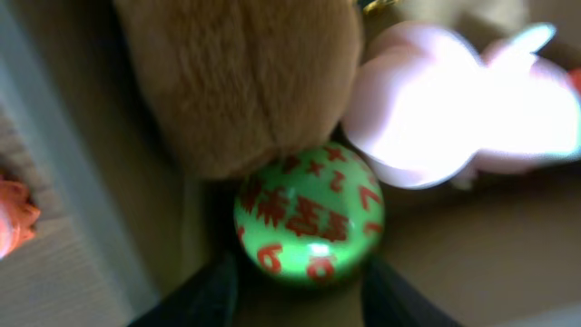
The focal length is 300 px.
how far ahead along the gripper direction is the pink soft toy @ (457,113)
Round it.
approx. 3 centimetres
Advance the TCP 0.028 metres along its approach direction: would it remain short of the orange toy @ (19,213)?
yes
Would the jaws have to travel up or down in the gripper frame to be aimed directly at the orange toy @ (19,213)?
down
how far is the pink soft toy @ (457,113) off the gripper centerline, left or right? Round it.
6 centimetres to the right
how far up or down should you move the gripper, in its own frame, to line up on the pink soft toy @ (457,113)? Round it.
4 centimetres up
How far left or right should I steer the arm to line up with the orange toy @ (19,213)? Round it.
15 centimetres to the left
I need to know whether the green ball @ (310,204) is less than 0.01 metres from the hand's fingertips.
no
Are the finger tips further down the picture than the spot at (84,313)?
no
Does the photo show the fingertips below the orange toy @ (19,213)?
yes
